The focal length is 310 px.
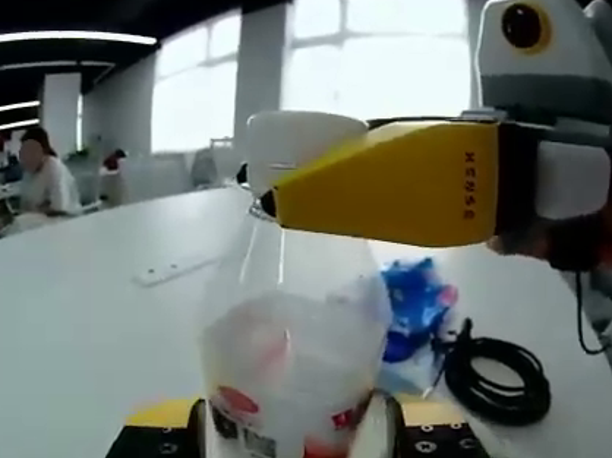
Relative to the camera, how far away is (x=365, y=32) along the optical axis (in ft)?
7.818

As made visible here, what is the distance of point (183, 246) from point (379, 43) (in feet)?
8.671

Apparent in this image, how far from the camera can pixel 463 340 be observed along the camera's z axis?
25.1cm

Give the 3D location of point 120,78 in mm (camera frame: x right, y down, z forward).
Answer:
(-3074, -2717, 4193)

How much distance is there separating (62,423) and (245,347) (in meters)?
0.193

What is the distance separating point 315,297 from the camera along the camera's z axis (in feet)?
0.247

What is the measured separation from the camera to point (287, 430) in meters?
0.072

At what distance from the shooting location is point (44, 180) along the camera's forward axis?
1409mm

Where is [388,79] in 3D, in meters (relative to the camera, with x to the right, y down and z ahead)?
(0.714, -1.294, 2.391)

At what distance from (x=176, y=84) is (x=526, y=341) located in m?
4.416

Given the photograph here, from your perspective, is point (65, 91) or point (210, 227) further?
point (65, 91)

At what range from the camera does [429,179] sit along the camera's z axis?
6.2 cm

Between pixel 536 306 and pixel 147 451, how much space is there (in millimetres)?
496

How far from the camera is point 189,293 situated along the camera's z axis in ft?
1.139

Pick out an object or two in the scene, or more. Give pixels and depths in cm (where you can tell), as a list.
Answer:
- white table (25, 362)
- coiled black cable (498, 381)
- clear plastic bottle (293, 391)
- white power strip (176, 269): 41.0 cm
- blue crumpled wrapper (422, 309): 29.4 cm

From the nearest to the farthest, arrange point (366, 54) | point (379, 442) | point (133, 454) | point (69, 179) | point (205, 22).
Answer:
point (133, 454) < point (379, 442) < point (69, 179) < point (366, 54) < point (205, 22)

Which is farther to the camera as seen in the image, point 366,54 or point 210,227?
point 366,54

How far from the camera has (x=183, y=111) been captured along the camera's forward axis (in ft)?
11.923
